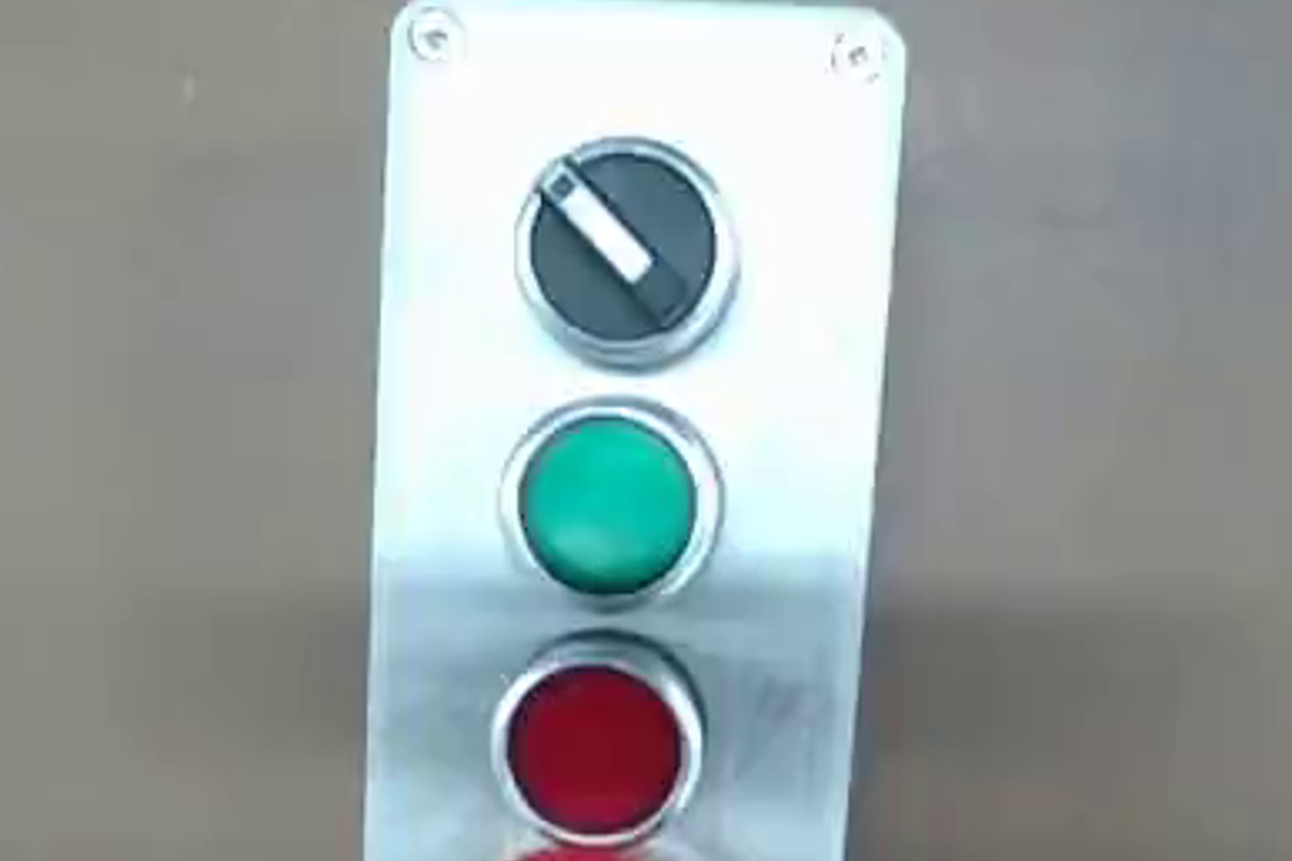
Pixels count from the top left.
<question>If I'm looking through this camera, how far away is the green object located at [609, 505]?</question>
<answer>~0.171 m.</answer>
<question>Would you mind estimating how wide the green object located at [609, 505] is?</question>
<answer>~0.023 m.</answer>
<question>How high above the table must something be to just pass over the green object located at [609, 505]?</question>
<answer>~0.078 m.</answer>
